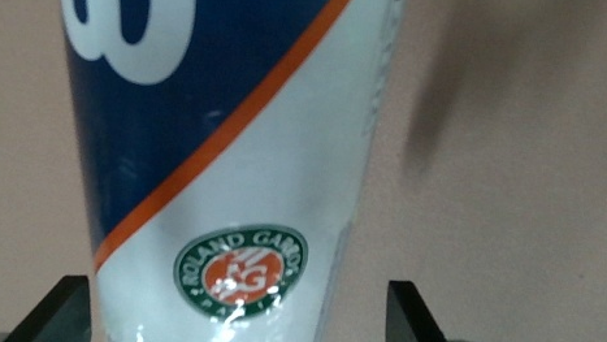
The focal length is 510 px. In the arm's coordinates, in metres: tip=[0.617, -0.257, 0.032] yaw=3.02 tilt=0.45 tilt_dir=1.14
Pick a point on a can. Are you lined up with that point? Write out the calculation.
Can: pixel (229, 128)
Where the gripper would land: (238, 309)
Gap right in the image: about 0.011 m
Gap up in the image: about 0.091 m
Image right, in the arm's axes = (cos(yaw), sin(yaw)) = (cos(3.02), sin(3.02)) = (-0.993, 0.121)
Image up, in the arm's axes = (-sin(yaw), cos(yaw)) = (-0.121, -0.993)
Move = gap right * image right + gap up * image up = 0.011 * (-0.993, 0.121) + 0.091 * (-0.121, -0.993) = (-0.022, -0.089) m
Goal = tip + move = (0.617, -0.257) + (-0.022, -0.089) = (0.595, -0.346) m
Distance to move = sqrt((-0.022)^2 + (-0.089)^2) = 0.092 m
Lined up (within 0.02 m)? 0.092 >= 0.02, so no
